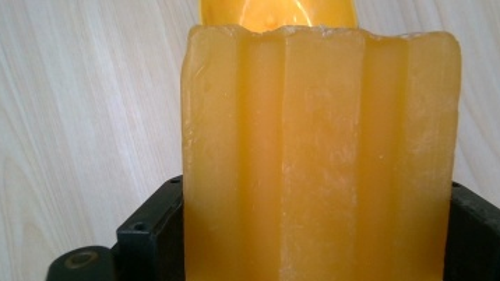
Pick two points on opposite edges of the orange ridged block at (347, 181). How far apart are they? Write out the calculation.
Physical size ≈ 6.5 cm
Edges: (183, 181), (450, 181)
Apparent size = 450 - 183 = 267 px
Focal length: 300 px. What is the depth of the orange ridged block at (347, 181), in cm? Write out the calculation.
Distance from the camera = focal length * physical size / apparent size = 300 * 6.5 / 267 = 7.3 cm
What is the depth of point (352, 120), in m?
0.070
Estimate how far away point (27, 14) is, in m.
0.199
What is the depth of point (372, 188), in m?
0.073
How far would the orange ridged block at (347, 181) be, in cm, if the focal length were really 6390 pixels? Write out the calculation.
Distance from the camera = focal length * physical size / apparent size = 6390 * 6.5 / 267 = 155.6 cm
